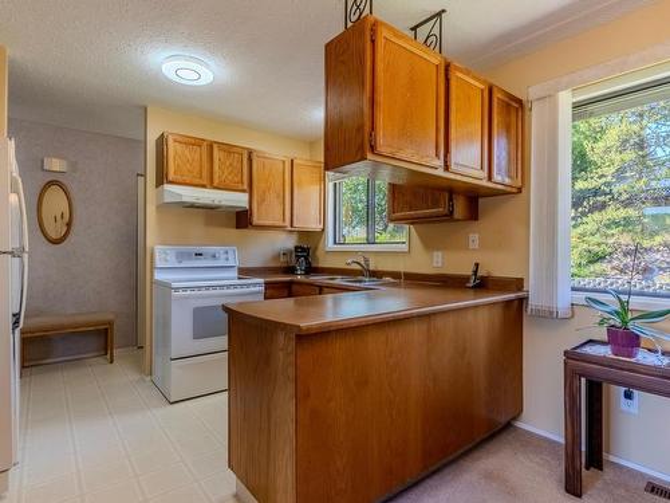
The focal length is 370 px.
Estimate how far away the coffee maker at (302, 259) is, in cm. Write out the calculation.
Edge pixels: (302, 245), (302, 274)
Real size: about 34.9 cm
Size in the image = 274 - 245 = 29 px
Distance = focal length * real size / size in the image = 370 * 34.9 / 29 = 445.3 cm
